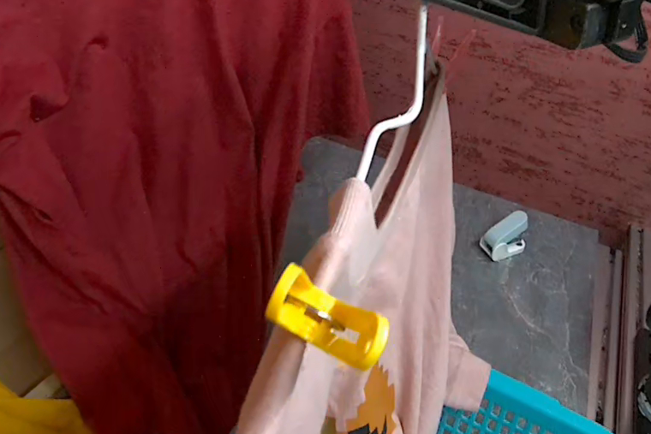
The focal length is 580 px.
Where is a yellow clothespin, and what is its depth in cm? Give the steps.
Position in the image: (302, 307)
Endpoints: (276, 288), (382, 350)
Size in the image = sqrt((382 - 276)^2 + (350 - 288)^2) = 123 px
True size ≈ 3.1 cm
Depth = focal length * true size / size in the image = 580 * 3.1 / 123 = 14.6 cm
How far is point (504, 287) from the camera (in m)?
0.716
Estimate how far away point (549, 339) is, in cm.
65.4
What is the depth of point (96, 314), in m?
0.484
